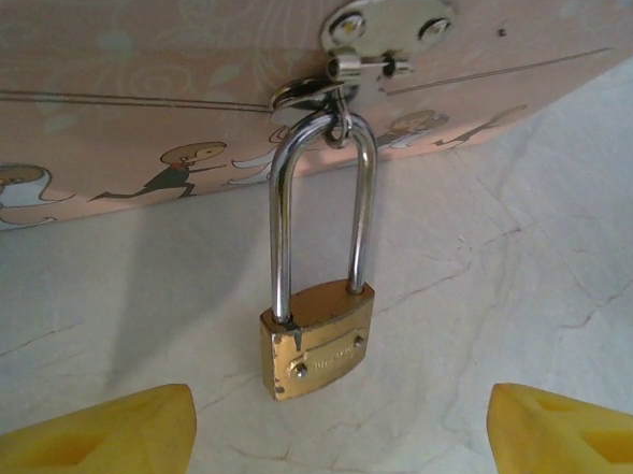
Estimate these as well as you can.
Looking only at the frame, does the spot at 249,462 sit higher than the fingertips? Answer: no
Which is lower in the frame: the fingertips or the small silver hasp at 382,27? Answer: the fingertips
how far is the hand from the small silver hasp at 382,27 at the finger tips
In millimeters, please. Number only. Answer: 75
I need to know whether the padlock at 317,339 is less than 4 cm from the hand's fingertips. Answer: yes
